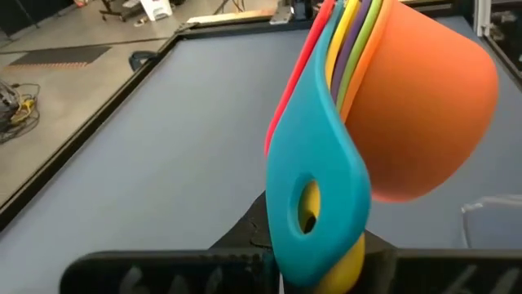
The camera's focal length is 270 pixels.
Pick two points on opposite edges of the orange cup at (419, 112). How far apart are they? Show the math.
Physical size ≈ 7.0 cm
Endpoints: (383, 200), (453, 32)
Apparent size = √((453 − 383)² + (200 − 32)²) = 182 px
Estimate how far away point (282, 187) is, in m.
0.070
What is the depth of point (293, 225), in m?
0.062
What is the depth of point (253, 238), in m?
0.062
